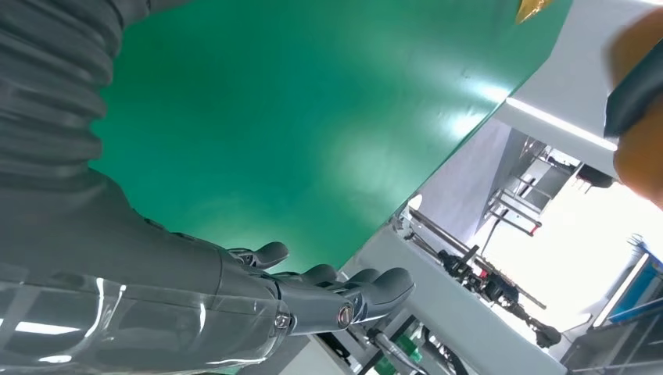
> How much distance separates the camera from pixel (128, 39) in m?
Close to 0.224 m.
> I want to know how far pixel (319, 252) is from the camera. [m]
Around 0.595 m.
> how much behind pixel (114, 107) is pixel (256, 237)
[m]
Pixel (256, 237) is 0.206 m farther back.
